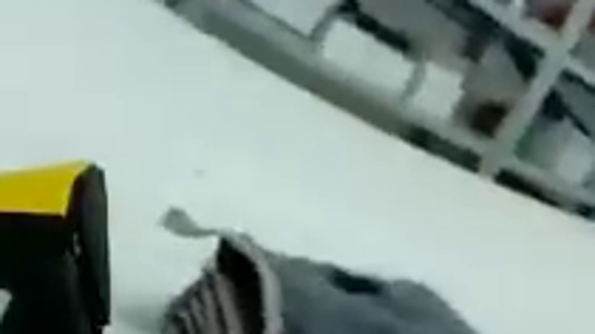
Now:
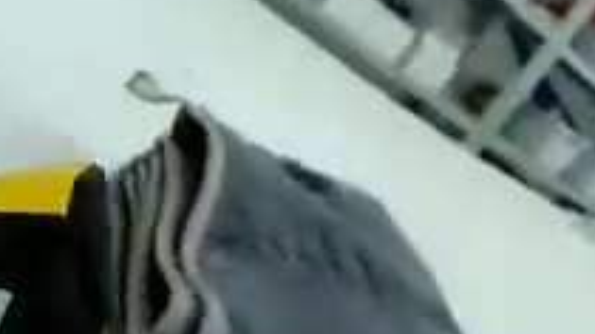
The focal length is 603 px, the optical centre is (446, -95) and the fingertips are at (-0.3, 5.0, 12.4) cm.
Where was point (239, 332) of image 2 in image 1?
out of view
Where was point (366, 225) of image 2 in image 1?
[426, 320]
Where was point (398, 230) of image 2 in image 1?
[455, 315]
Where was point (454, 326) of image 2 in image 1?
out of view
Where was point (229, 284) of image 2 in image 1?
out of view
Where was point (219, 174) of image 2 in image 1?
[277, 306]
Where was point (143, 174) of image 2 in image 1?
[198, 309]
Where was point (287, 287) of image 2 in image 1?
out of view
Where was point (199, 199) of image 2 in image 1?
out of view
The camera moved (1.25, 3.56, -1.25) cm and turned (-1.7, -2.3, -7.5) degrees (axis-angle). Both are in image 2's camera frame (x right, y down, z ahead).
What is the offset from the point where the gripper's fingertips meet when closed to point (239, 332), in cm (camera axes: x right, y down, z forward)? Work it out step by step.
In image 1: out of view, so can't triangulate
Depth ≈ 13.3 cm
Right of the camera ≈ -5.9 cm
Down from the camera ≈ 12.3 cm
From the fingertips = (right, down, depth) - fingertips = (-5.9, 12.3, 13.3) - (-0.3, 5.0, 12.4) = (-5.6, 7.3, 0.9) cm
Is that point where the fingertips would close? no
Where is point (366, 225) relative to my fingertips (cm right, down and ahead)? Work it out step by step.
In image 1: (426, 320)
Lens distortion: too large to triangulate
Depth ≈ 26.5 cm
Right of the camera ≈ -3.9 cm
Down from the camera ≈ 15.7 cm
From the fingertips = (right, down, depth) - fingertips = (-3.9, 15.7, 26.5) - (-0.3, 5.0, 12.4) = (-3.6, 10.7, 14.1) cm
Is that point where the fingertips would close? no
